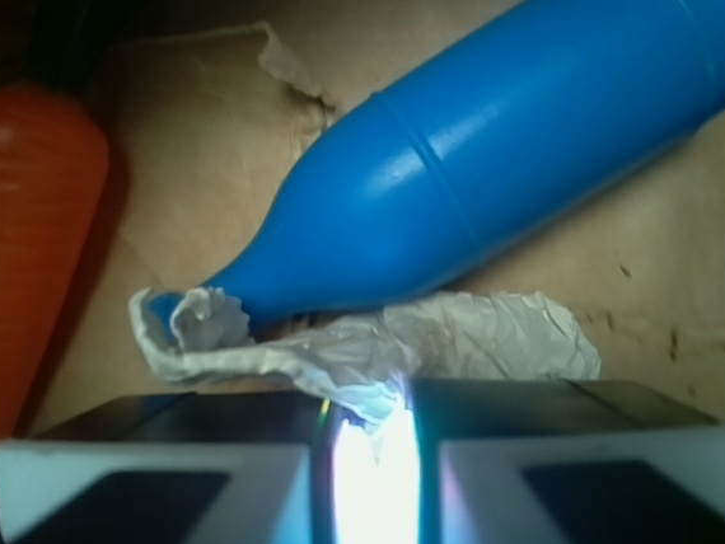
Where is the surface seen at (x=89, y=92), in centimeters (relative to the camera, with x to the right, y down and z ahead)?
(-6.3, -4.1, 9.1)

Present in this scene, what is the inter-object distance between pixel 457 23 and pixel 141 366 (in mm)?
102

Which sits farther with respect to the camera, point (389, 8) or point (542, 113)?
point (389, 8)

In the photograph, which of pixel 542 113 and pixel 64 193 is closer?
pixel 542 113

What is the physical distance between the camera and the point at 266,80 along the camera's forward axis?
0.085m

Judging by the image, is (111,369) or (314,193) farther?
(111,369)

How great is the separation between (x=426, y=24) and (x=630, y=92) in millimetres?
46

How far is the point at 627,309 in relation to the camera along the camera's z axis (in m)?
0.083

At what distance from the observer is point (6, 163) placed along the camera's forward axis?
0.241 ft

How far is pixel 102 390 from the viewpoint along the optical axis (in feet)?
0.310

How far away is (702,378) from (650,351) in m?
0.012

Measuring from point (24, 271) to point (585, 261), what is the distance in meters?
0.114

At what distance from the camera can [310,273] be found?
72 mm

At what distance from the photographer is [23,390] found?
0.294 feet

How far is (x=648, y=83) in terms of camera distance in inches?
2.24

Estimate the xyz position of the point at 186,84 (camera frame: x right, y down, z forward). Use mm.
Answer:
(-38, -41, 88)

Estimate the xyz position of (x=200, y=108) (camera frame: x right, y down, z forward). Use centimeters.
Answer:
(-3.5, -3.6, 8.9)

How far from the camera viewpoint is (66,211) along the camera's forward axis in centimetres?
8.2

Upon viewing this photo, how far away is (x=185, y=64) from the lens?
0.286ft
